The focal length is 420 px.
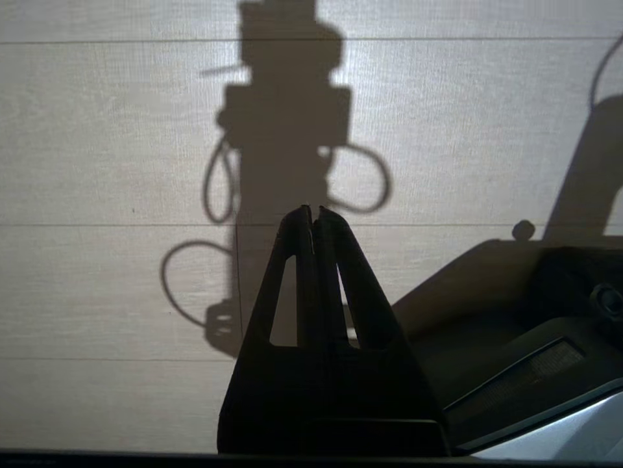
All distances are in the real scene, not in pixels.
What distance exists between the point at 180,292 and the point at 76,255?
5.30 inches

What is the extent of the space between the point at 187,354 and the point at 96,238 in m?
0.197

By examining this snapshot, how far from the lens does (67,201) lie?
471 mm

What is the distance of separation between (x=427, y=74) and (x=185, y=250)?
13.10 inches

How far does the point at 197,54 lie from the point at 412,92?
225mm

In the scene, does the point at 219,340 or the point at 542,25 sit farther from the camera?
the point at 219,340

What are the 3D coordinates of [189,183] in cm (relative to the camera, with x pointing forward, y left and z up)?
(47.2, 13.9, 5.7)

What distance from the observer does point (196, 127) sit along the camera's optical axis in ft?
1.475

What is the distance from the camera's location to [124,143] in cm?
45.1

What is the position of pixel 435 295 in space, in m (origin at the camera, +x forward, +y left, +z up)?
(0.551, -0.155, -0.078)

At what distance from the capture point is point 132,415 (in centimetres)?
59.9

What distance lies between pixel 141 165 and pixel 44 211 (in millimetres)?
136

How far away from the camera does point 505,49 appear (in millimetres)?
443

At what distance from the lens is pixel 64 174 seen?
1.505 feet

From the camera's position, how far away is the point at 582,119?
1.563 ft

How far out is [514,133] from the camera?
0.478 metres

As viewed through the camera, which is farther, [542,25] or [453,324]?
[453,324]

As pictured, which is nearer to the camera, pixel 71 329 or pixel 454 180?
pixel 454 180

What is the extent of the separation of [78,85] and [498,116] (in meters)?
0.445

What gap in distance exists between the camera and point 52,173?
0.458 meters

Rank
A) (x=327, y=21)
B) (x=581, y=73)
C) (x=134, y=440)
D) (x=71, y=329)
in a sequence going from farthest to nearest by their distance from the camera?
(x=134, y=440) → (x=71, y=329) → (x=581, y=73) → (x=327, y=21)

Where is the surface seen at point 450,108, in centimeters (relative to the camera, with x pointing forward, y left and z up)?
(46.2, -14.6, 13.3)

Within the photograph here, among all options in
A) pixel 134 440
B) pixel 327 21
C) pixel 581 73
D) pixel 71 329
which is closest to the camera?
pixel 327 21
